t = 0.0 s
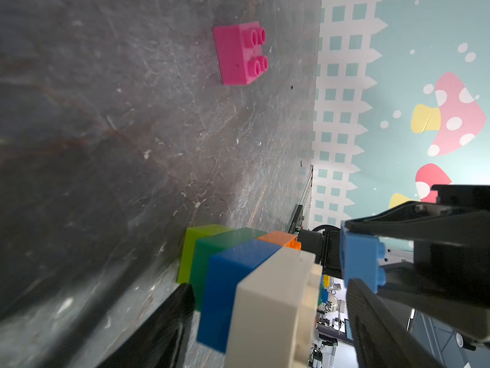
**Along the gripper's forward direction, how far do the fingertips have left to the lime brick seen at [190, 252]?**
Measured along the approach axis, the fingertips are short of the lime brick seen at [190, 252] by 0.029 metres.

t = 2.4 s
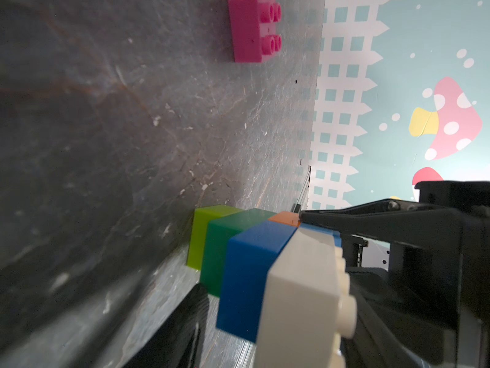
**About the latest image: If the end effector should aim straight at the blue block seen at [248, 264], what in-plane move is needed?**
In its own frame, the gripper should go toward the blue block seen at [248, 264] by 0.008 metres to the left and 0.018 metres up.

